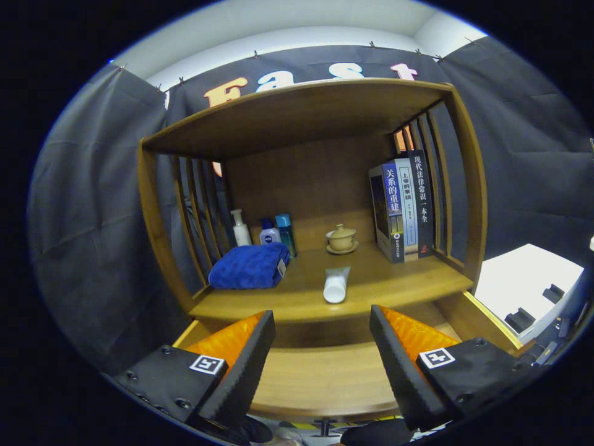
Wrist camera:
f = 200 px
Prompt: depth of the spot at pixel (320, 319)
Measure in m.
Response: ~0.288 m

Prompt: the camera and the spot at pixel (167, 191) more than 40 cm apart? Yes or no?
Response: yes

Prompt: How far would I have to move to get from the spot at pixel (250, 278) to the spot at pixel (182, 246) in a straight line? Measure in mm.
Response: ~818 mm

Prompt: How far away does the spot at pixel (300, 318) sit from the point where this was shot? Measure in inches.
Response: ~11.5 in

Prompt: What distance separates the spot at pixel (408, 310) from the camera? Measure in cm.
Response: ~38.9 cm

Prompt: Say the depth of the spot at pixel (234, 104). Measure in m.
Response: ~0.271 m

